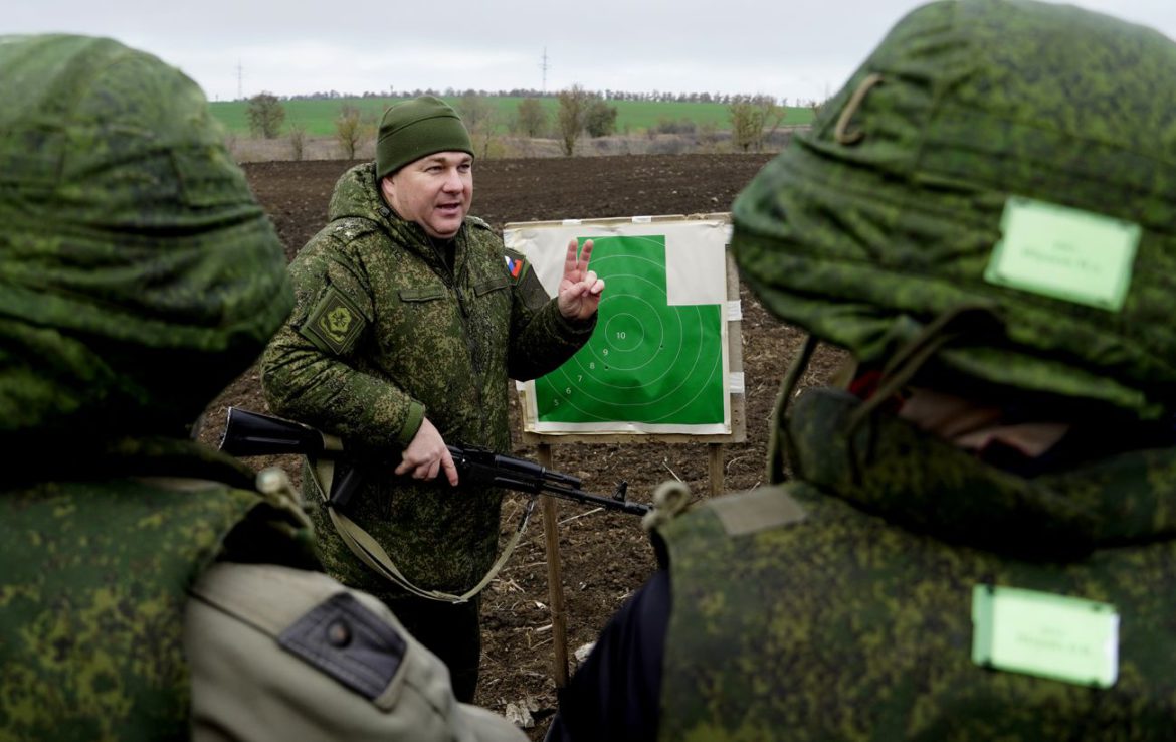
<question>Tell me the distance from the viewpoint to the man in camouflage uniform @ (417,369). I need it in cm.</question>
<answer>301.3 cm</answer>
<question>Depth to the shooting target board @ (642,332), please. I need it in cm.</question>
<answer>373.0 cm</answer>
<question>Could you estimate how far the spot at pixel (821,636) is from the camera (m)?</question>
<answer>1.845 m</answer>
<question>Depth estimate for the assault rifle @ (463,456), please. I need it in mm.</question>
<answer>3041 mm</answer>
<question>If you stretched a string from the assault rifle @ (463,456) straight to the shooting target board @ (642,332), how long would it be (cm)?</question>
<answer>84.5 cm</answer>
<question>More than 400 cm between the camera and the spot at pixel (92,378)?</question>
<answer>no</answer>
